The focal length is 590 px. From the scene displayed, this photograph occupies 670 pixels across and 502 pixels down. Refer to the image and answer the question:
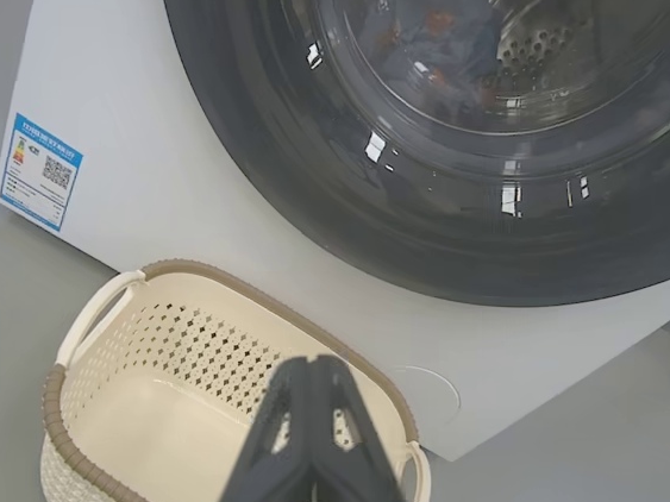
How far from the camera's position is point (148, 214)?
55.4cm

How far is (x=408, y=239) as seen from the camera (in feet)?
1.506

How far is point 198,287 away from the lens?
1.723ft

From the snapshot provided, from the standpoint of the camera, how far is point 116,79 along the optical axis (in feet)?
1.568

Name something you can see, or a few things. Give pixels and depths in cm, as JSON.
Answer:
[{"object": "drum", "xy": [538, 49], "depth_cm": 42.6}]

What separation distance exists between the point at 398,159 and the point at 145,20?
0.220 m

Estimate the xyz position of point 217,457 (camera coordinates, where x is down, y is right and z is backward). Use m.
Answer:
(0.199, -0.112, -0.555)

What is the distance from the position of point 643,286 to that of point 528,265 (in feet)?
0.284

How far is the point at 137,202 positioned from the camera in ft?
1.798

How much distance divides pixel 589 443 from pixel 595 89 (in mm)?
651

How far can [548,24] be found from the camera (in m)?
0.416

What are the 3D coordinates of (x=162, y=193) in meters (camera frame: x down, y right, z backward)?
(-0.052, -0.157, -0.535)

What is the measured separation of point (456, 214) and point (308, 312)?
19.8 cm

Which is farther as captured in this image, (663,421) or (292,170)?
(663,421)

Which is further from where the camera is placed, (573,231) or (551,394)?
(551,394)

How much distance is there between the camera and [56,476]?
0.387 meters

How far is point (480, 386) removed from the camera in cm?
59.8
